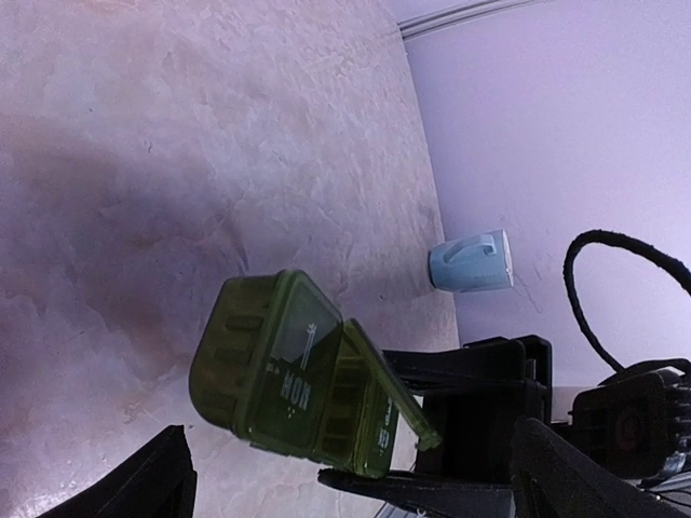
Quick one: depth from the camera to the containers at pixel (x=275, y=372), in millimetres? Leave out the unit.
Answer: 77
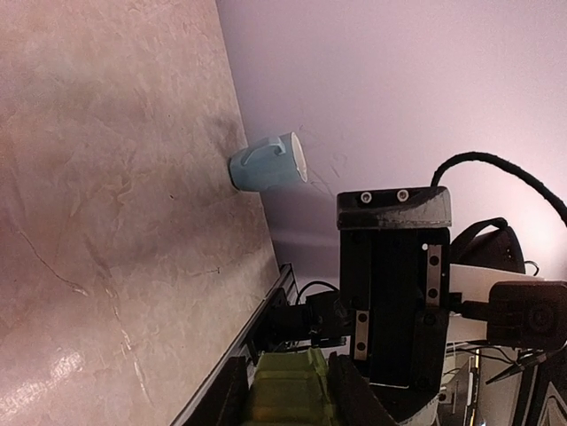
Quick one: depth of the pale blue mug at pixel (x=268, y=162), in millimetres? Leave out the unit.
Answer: 461
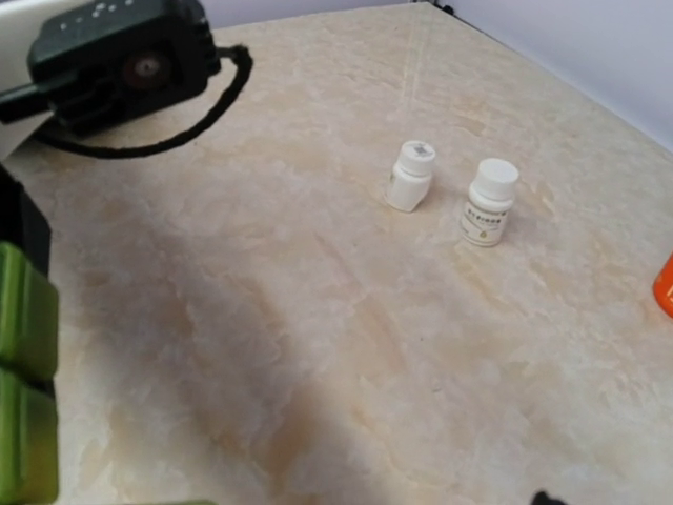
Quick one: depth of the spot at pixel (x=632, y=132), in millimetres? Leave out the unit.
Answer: 538
